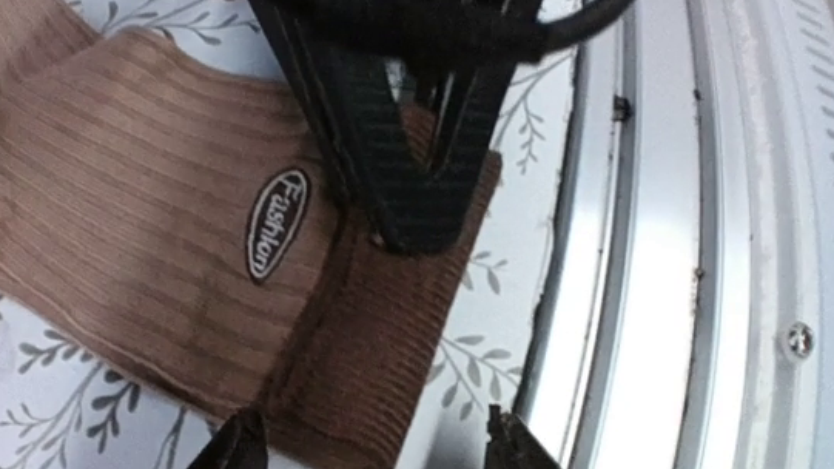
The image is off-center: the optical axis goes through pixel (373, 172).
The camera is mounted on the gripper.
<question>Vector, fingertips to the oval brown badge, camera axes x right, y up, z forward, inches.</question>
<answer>-0.9, 1.6, 1.0</answer>
